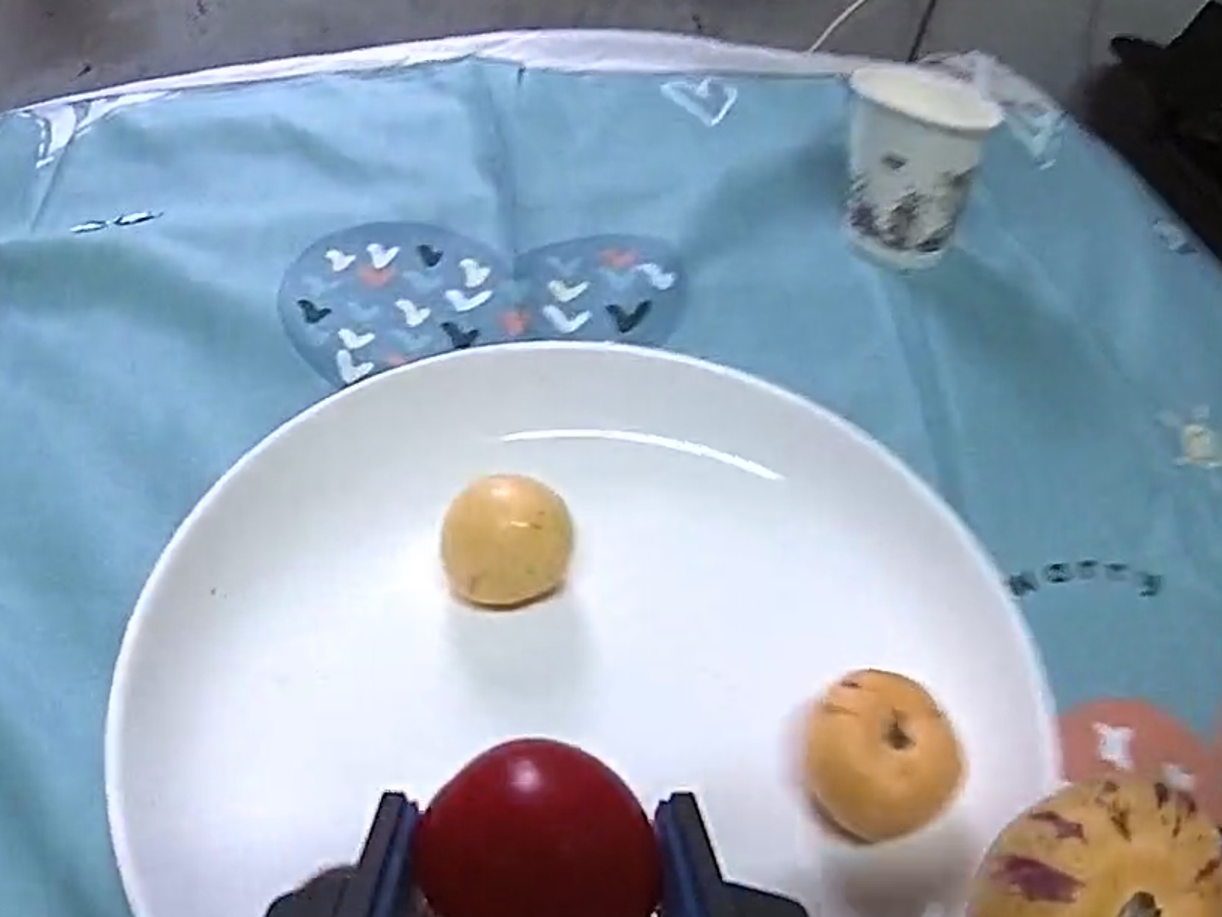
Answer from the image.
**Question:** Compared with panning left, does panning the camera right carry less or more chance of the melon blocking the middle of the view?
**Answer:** more

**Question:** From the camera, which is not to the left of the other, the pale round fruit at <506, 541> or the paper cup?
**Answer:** the paper cup

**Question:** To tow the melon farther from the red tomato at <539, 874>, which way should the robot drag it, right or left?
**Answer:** right

